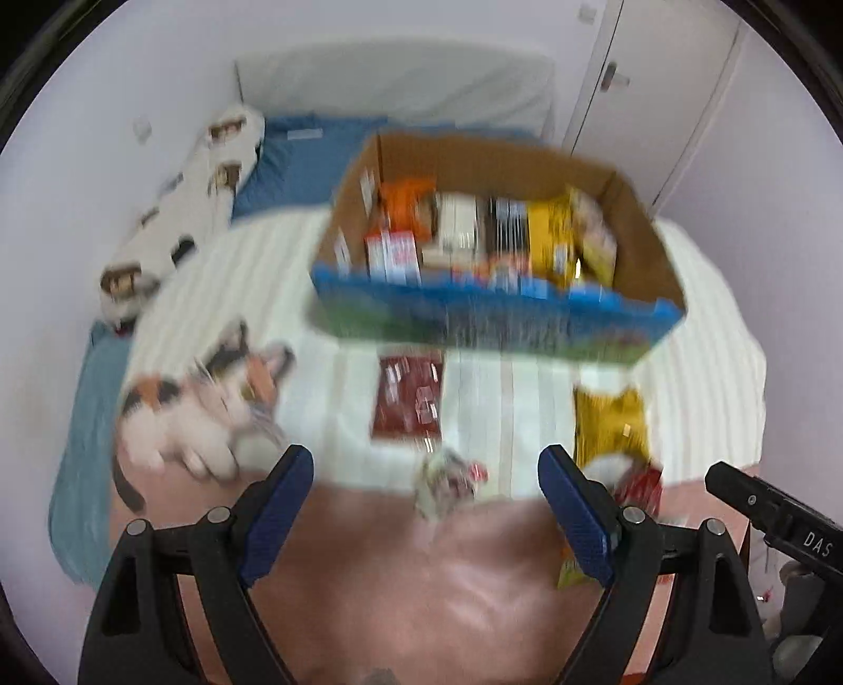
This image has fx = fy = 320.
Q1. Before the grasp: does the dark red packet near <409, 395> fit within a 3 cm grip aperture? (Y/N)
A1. N

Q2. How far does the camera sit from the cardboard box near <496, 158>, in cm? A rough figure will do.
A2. 34 cm

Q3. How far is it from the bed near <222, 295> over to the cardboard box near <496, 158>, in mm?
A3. 375 mm

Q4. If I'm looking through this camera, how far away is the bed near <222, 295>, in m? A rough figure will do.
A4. 0.33 m

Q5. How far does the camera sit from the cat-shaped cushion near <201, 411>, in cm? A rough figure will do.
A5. 27 cm

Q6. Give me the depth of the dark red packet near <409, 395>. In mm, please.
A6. 296 mm

